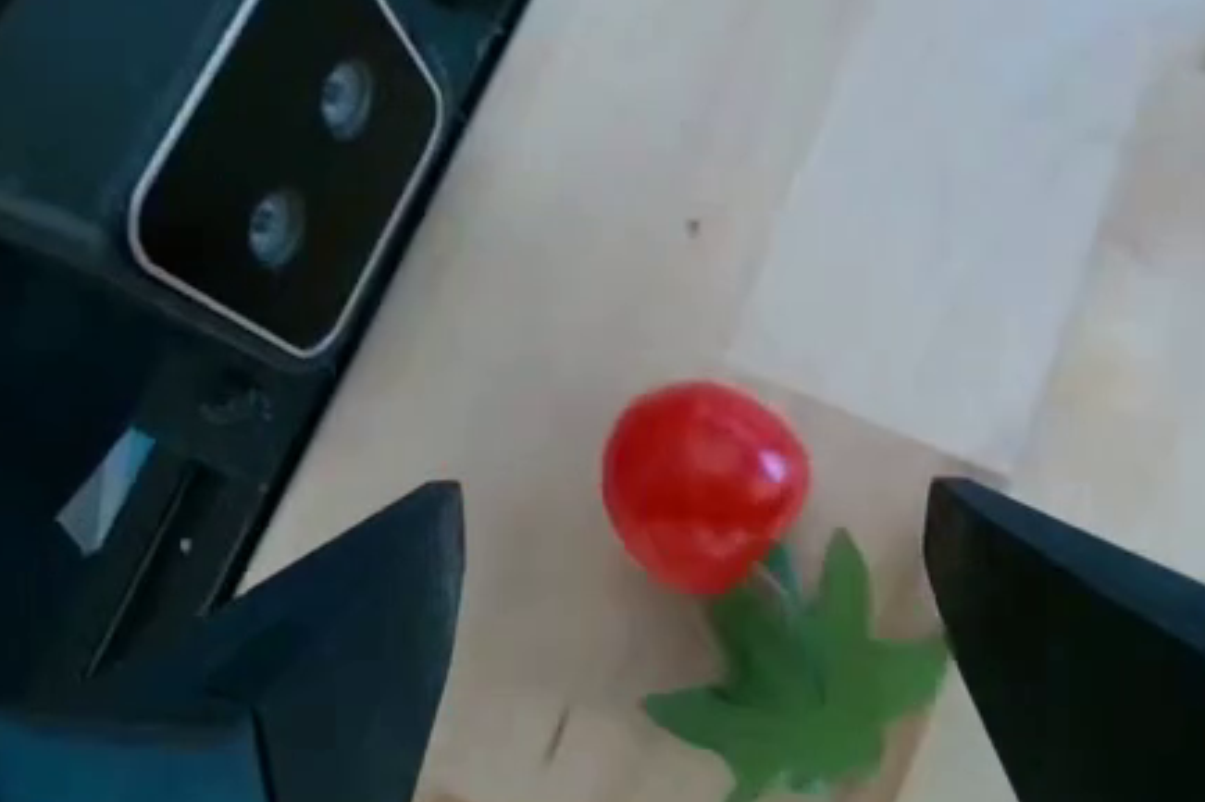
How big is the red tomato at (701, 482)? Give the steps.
Real size ≈ 2.5 cm
Opposite edges: (625, 414), (771, 546)
Size in the image = √((771 - 625)² + (546 - 414)²) = 197 px
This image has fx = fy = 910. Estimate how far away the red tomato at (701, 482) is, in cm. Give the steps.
Depth = focal length × real size / size in the image = 910 × 2.5 / 197 = 11.5 cm
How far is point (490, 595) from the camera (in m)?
0.122
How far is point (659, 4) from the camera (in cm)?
14.2
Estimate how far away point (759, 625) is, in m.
0.119
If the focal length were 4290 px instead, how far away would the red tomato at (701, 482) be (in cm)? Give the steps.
Depth = focal length × real size / size in the image = 4290 × 2.5 / 197 = 54.4 cm
